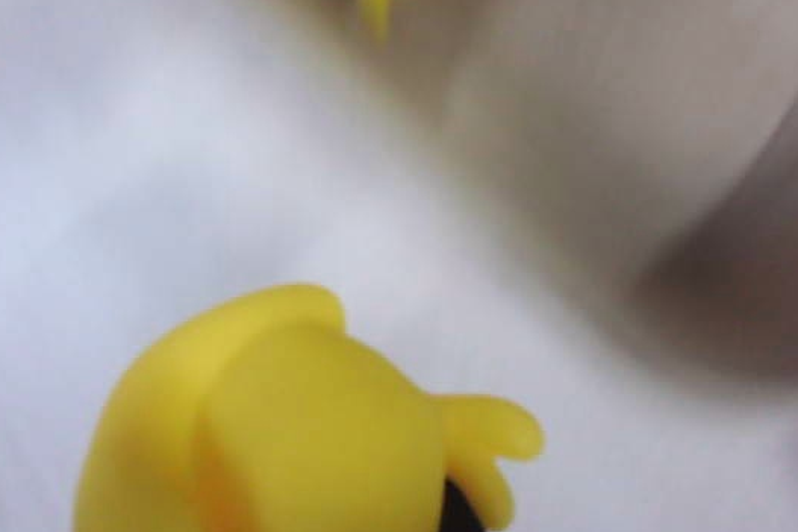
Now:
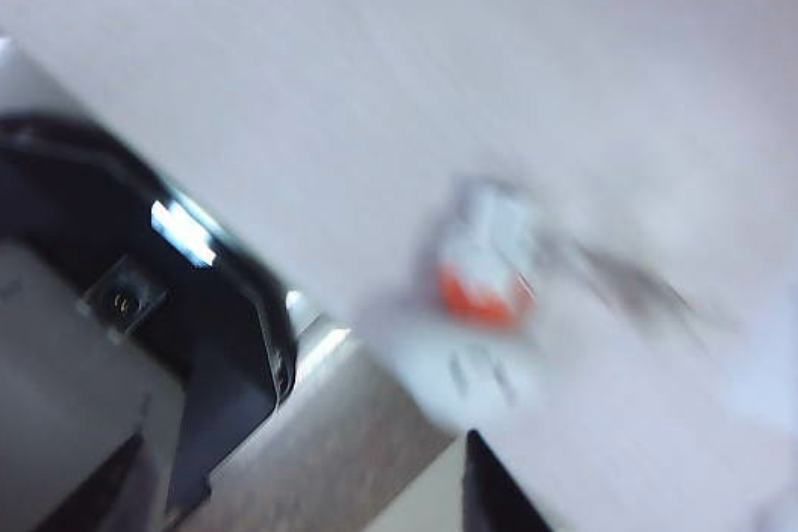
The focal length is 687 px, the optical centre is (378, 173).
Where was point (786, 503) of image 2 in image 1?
out of view
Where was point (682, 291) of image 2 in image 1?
out of view
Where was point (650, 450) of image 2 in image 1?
out of view
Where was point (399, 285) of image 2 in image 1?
out of view
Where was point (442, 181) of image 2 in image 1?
out of view
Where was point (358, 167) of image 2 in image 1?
out of view
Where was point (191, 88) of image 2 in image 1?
out of view
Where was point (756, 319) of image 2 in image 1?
out of view
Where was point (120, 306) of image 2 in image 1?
out of view
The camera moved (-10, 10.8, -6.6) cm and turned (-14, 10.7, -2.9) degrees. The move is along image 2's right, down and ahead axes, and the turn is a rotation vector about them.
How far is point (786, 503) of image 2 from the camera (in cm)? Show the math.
Same point in image 1: out of view, so can't triangulate
Estimated depth ≈ 30.5 cm
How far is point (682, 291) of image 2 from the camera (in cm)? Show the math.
Same point in image 1: out of view, so can't triangulate
Estimated depth ≈ 27.9 cm
